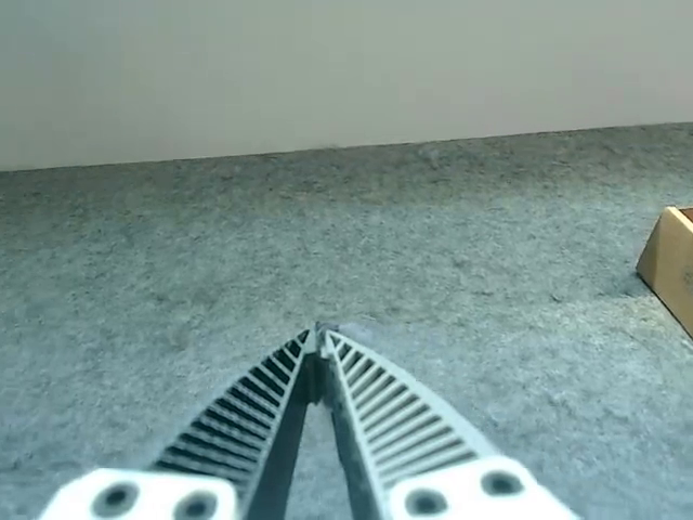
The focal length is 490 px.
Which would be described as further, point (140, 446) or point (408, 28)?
point (408, 28)

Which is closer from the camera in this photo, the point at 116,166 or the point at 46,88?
the point at 46,88

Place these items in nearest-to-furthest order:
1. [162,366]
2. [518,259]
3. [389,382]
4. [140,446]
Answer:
[389,382] < [140,446] < [162,366] < [518,259]

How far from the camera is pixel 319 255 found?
347 mm

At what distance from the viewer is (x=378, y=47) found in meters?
0.41

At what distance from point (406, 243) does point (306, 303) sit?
0.09m

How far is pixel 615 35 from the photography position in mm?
423

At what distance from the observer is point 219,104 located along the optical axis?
0.43m

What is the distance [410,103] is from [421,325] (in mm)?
237

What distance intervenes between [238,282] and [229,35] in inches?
8.17

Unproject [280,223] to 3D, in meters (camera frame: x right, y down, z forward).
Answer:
(-0.051, -0.028, 0.378)

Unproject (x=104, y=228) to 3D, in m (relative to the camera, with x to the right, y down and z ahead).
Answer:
(-0.187, -0.025, 0.379)

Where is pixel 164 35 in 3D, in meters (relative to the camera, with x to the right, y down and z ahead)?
(-0.145, -0.179, 0.390)

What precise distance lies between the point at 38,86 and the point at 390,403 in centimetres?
44.1

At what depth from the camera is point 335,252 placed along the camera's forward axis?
0.35 meters

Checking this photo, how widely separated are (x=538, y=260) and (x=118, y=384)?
0.900ft

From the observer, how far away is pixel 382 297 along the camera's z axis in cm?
31.4

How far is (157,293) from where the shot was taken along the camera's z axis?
0.32m

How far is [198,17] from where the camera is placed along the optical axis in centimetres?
38.4

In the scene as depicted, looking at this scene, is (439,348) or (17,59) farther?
(17,59)

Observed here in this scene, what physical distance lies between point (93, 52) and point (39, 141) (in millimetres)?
103

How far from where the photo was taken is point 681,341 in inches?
11.02

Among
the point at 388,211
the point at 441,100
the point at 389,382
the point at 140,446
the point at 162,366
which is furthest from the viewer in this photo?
the point at 441,100
